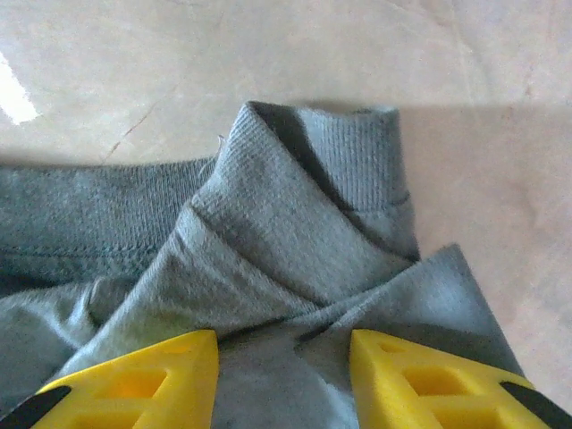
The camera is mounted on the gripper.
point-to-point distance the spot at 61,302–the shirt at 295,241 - 58 mm
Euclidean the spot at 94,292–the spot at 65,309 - 8 mm
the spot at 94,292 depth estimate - 83 mm
